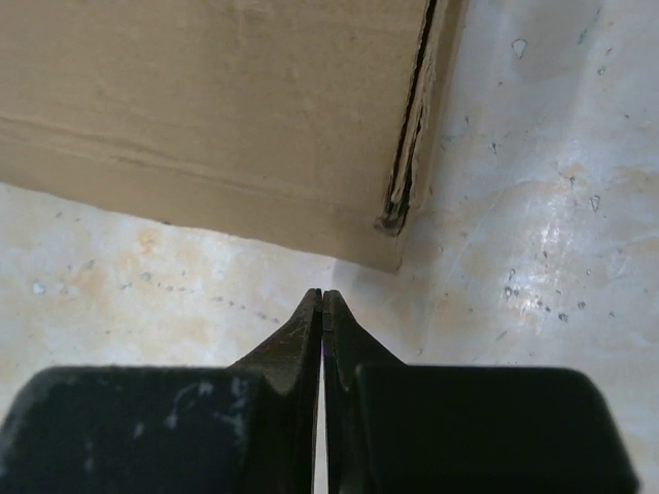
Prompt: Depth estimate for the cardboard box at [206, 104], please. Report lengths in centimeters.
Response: Close to 11.9 cm.

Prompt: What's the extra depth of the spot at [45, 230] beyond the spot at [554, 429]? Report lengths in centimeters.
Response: By about 17.6 cm.

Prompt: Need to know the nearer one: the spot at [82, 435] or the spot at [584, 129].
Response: I'd say the spot at [82, 435].

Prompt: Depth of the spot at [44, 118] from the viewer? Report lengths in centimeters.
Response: That's 14.2 cm.

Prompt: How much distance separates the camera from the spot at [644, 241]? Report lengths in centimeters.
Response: I'd say 13.2 cm.

